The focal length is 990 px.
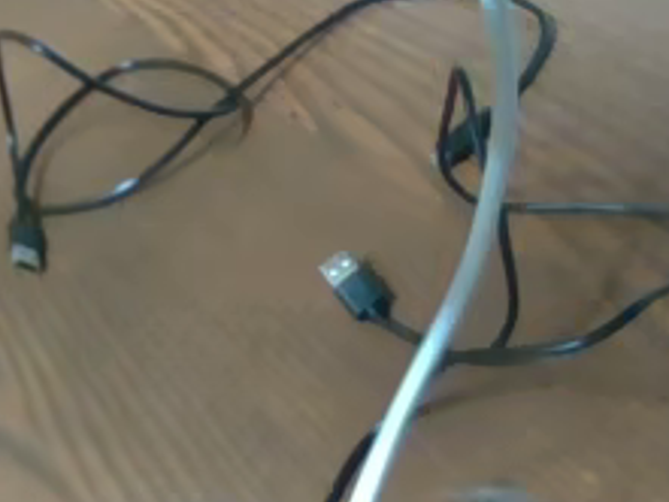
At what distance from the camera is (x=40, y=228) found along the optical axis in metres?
0.485

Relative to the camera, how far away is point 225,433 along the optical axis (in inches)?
14.20

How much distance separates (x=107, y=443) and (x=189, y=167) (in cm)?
15.5

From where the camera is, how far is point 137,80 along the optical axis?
1.813 ft

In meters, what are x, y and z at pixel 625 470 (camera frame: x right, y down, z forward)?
(0.088, 0.067, 0.298)

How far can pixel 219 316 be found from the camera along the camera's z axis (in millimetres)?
403

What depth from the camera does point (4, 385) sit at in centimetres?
41.9

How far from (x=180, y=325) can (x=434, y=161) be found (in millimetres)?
128

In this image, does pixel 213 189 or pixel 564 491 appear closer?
pixel 564 491

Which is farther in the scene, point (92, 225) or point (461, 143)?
point (92, 225)

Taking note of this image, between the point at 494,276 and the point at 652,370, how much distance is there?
0.233 ft

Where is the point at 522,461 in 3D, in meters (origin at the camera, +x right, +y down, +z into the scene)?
(0.059, 0.067, 0.312)

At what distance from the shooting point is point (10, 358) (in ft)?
1.412

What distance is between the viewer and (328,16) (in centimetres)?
52.8

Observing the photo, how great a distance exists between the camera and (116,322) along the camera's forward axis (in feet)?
1.388

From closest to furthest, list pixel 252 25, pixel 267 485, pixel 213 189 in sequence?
pixel 267 485 < pixel 213 189 < pixel 252 25

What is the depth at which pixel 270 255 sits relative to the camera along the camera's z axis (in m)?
0.417

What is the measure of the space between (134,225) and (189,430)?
13.1 centimetres

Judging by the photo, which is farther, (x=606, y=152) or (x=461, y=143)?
(x=461, y=143)

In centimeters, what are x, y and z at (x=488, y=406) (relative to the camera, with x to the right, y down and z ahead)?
(5.2, 5.2, 33.0)

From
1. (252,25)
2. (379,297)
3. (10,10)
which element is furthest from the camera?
(10,10)

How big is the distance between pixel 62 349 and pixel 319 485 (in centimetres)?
15.0

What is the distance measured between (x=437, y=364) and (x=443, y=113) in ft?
0.456
